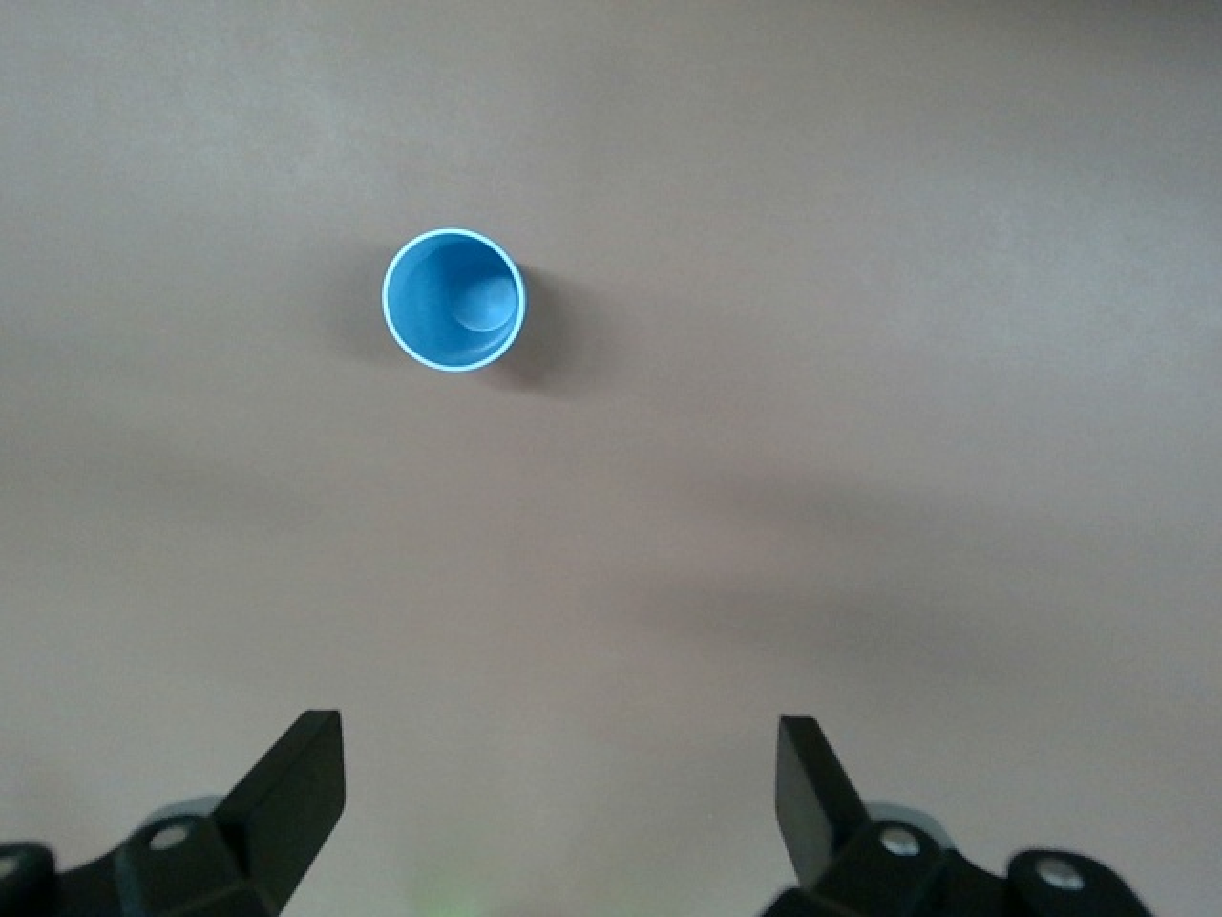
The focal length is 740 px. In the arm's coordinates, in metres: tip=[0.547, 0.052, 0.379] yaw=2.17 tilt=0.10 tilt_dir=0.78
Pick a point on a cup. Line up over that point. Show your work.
Cup: pixel (451, 287)
Spot straight below the gripper: (585, 431)
Offset right in the image ≈ -0.089 m
Offset up in the image ≈ 0.103 m
Image right, in the arm's axes = (cos(yaw), sin(yaw)) = (cos(2.17), sin(2.17)) = (-0.564, 0.826)
Image up, in the arm's axes = (-sin(yaw), cos(yaw)) = (-0.826, -0.564)
Move = offset right · image right + offset up · image up = -0.089 · (-0.564, 0.826) + 0.103 · (-0.826, -0.564) = (-0.035, -0.132) m
New position = tip + move = (0.547, 0.052) + (-0.035, -0.132) = (0.512, -0.080) m
Length of the move = √((-0.035)² + (-0.132)²) = 0.137 m
Lined up before moving (within 0.02 m)? 0.137 ≥ 0.02, so no
